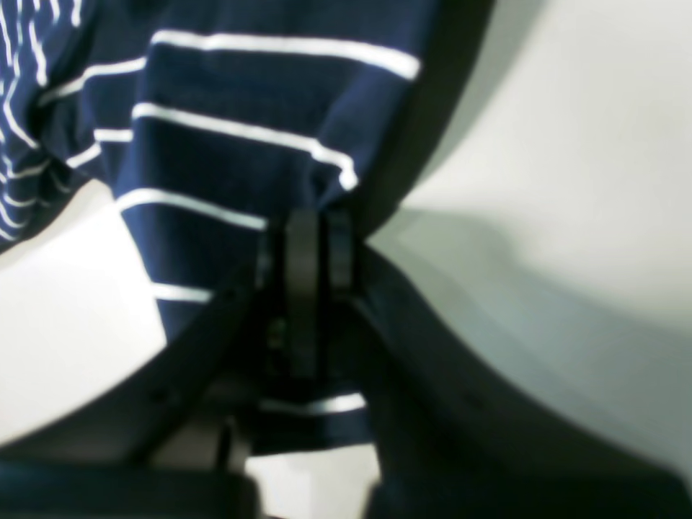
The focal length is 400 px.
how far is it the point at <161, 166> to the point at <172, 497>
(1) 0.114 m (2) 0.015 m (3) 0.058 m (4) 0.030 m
1
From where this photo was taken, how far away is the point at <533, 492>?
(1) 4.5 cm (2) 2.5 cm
1
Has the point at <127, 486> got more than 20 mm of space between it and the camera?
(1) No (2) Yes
2
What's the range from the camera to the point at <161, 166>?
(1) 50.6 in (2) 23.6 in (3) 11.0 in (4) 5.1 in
4
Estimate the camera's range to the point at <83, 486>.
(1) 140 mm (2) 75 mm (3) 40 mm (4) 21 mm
3
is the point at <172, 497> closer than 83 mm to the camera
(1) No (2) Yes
2
